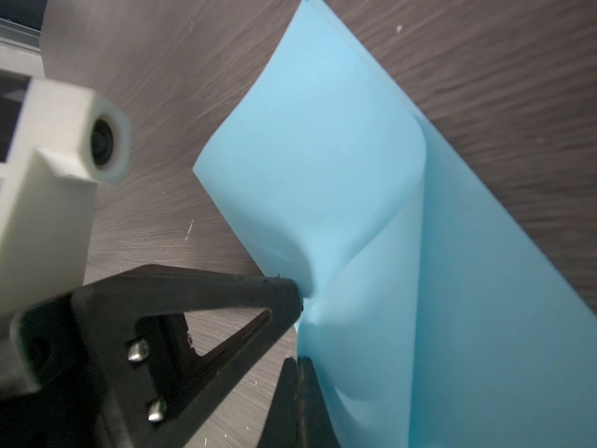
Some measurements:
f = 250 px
* **the spot at [221, 132] / the spot at [551, 358] distance (millimetres):** 160
* **viewer distance to the spot at [234, 395] (millimetres):** 174
* **camera-to-spot at [590, 150] distance (millimetres):** 58
* **the spot at [221, 132] z distance from camera (millimetres):** 145
* **the spot at [234, 395]–the spot at [457, 104] distance (millimetres):** 199
* **the spot at [551, 358] distance to camera (millimetres):** 66
